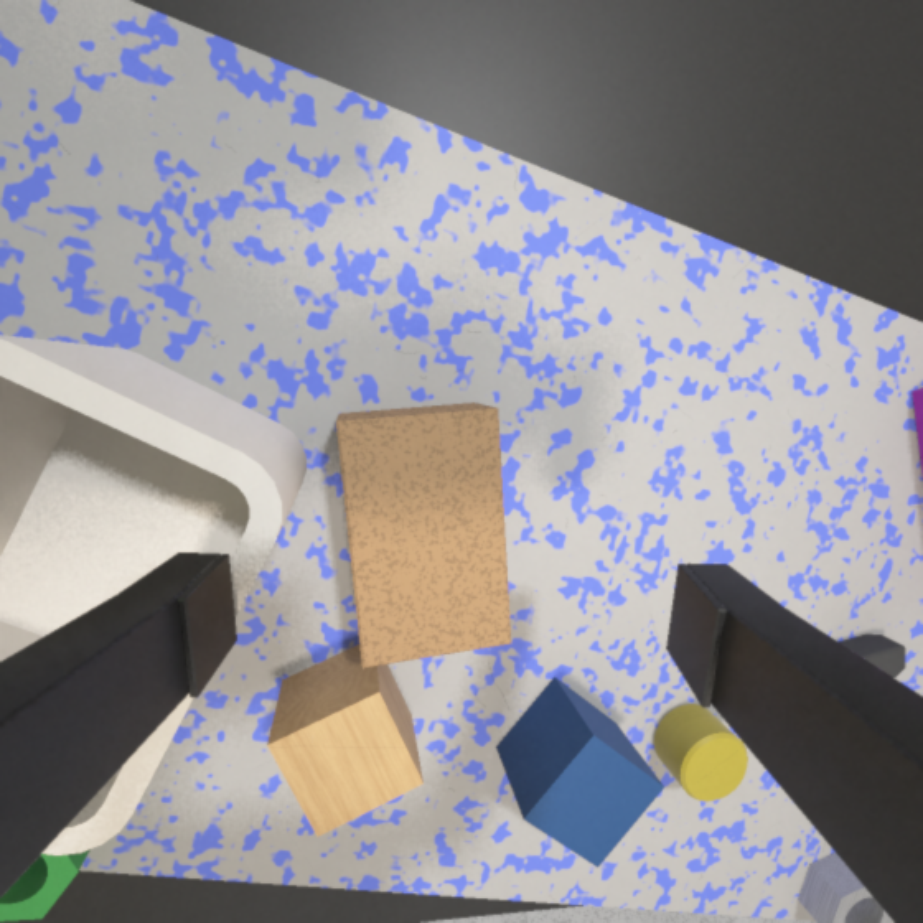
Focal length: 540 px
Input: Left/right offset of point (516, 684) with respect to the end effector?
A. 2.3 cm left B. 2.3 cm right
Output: B
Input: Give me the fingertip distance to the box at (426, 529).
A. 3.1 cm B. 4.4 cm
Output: B
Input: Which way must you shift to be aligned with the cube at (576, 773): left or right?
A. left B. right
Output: B
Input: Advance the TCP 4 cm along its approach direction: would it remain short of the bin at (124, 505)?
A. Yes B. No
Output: A
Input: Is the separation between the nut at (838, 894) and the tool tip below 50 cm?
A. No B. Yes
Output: B
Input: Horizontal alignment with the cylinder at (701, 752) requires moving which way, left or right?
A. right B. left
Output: A
